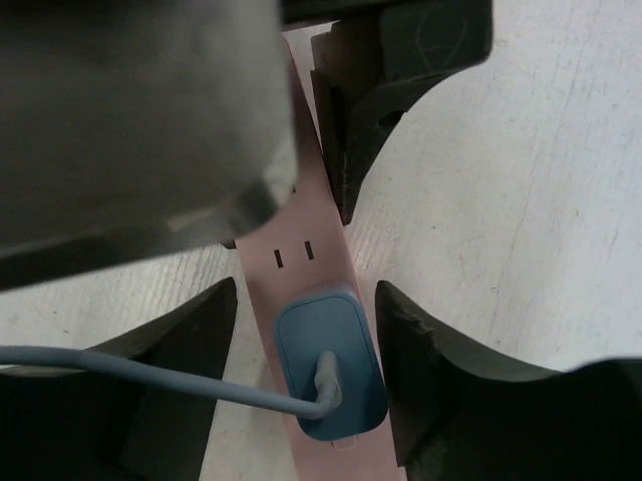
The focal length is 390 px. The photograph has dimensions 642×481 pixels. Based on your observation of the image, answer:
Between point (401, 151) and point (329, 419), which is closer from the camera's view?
point (329, 419)

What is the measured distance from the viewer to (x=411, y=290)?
7.31 inches

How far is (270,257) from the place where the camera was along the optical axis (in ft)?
0.517

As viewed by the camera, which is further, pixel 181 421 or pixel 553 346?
pixel 553 346

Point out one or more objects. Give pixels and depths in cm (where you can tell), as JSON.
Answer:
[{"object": "grey-blue cord", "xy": [149, 373]}, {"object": "blue plug", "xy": [326, 341], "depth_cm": 11.6}]

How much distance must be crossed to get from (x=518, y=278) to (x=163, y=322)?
0.523 feet

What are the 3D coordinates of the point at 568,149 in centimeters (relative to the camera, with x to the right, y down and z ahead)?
(12.0, -4.7, 18.9)

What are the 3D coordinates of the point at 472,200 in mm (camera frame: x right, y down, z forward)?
(73, -22, 188)

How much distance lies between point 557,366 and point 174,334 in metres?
0.177

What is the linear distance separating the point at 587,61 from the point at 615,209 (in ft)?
0.244

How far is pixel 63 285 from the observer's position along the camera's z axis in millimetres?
185

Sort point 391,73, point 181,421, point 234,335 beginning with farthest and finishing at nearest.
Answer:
point 234,335, point 181,421, point 391,73

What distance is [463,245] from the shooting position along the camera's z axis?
18.7 cm

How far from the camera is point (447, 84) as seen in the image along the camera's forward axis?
19.1 centimetres

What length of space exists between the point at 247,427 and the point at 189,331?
0.105 metres

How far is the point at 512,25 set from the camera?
0.192 m

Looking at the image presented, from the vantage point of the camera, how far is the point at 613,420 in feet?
0.110

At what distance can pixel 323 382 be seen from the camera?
0.099 meters
